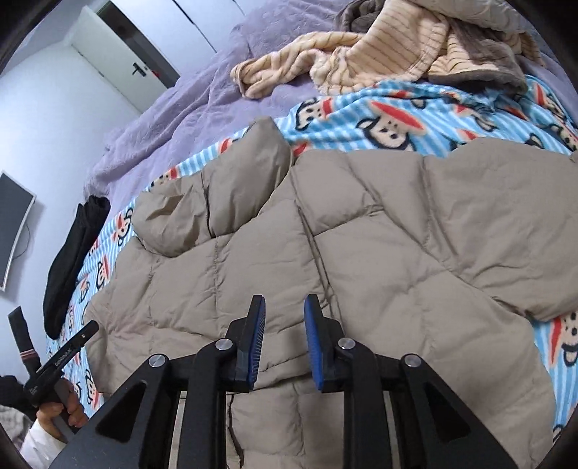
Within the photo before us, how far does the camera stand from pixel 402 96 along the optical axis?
207 mm

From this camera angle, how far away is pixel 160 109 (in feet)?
1.570

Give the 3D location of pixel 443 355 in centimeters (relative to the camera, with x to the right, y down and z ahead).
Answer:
(10.0, 6.8, 10.0)

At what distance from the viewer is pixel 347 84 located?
0.255 m

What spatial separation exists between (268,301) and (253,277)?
0.080 feet

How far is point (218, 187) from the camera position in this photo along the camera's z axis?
8.68 inches

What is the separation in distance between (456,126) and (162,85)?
93.85 inches

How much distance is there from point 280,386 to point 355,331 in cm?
6.9

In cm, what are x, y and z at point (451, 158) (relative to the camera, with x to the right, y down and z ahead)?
(13.8, -7.2, 13.3)

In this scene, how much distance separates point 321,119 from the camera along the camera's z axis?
248mm

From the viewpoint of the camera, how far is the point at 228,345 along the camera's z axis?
77 millimetres

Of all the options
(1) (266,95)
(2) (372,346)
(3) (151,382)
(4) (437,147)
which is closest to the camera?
(3) (151,382)

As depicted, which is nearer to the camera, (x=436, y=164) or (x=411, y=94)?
(x=436, y=164)

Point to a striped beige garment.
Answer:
(361, 54)

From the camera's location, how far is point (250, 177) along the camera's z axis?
0.207 m

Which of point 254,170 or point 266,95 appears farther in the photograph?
point 266,95

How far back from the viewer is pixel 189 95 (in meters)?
0.456

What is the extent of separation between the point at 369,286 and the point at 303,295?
0.155ft
